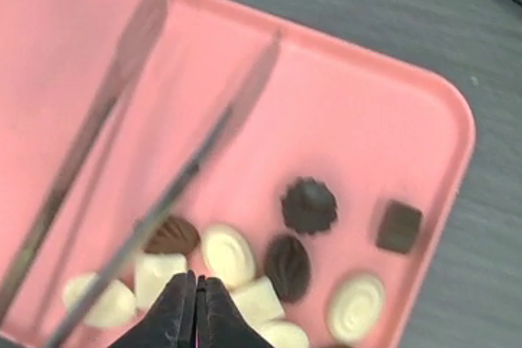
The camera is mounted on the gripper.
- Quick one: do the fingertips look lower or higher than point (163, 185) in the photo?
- lower
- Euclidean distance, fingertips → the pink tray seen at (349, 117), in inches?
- 7.7 inches
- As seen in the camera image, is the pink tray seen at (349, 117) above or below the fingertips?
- above
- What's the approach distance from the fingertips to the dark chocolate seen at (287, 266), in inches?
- 3.4 inches
